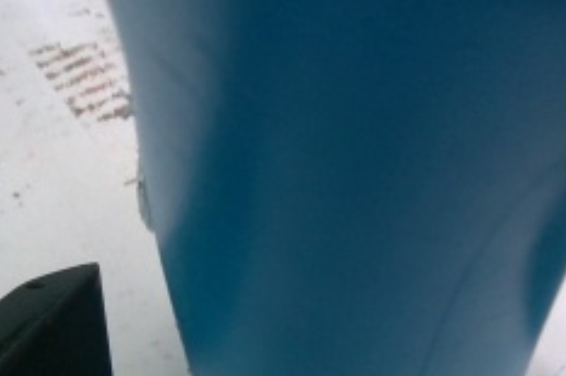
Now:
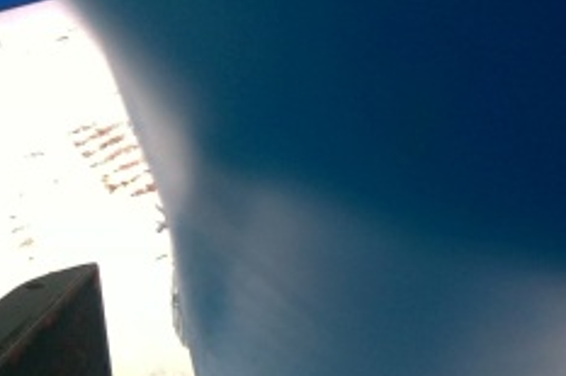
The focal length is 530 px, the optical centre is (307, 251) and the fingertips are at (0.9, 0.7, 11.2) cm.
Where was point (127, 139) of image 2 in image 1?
[94, 61]
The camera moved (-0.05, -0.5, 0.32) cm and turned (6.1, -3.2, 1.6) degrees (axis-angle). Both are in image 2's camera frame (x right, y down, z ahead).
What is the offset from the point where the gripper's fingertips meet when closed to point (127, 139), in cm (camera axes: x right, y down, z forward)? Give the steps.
In image 1: (94, 61)
Lens distortion: small
Without the rotation = (94, 61) rotated by (-6.1, 3.2, -1.6) degrees = (129, 131)
Parallax in y = 131 - 139 = -8 px, too small to triangulate
Estimated depth ≈ 26.4 cm
Right of the camera = (x - centre x) · depth / focal length = (127 - 307) · 26.4 / 530 = -9.0 cm
Down from the camera = (y - centre y) · depth / focal length = (139 - 251) · 26.4 / 530 = -5.6 cm
Offset = (right, down, depth) - fingertips = (-9.0, -5.6, 26.4) - (0.9, 0.7, 11.2) = (-9.9, -6.3, 15.2) cm
Between the fingers? no
